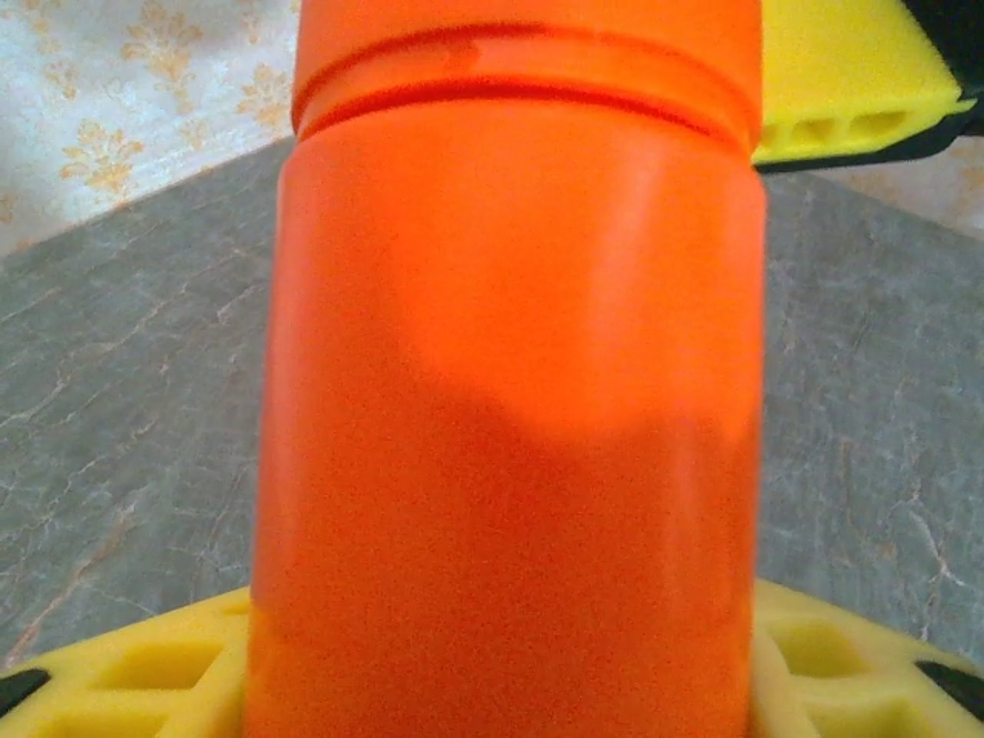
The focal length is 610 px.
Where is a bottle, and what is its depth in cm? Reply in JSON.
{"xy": [508, 385], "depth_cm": 5.0}
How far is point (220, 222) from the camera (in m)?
0.45
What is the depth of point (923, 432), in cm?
35.3
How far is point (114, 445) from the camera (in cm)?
31.7
